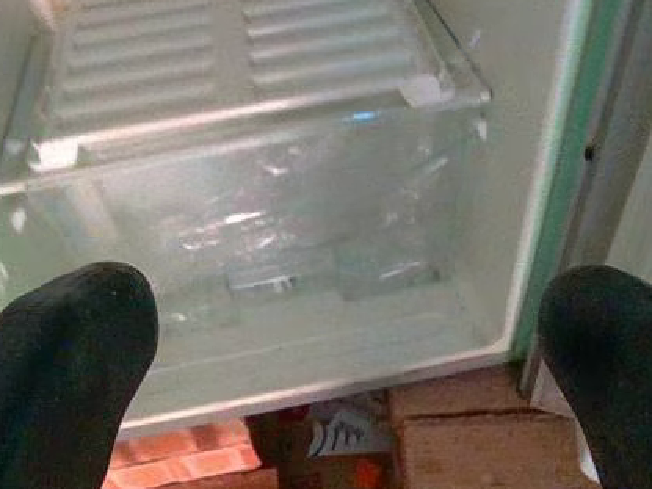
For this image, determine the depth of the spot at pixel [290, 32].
19.8 in

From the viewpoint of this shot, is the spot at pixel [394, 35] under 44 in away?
yes

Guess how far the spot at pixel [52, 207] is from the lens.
20.0 in

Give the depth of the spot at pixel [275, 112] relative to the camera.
18.1 in

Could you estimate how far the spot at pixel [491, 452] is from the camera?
22.8 in

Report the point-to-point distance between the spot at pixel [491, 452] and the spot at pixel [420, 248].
7.7 in

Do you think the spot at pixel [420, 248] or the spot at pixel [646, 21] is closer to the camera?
the spot at pixel [646, 21]

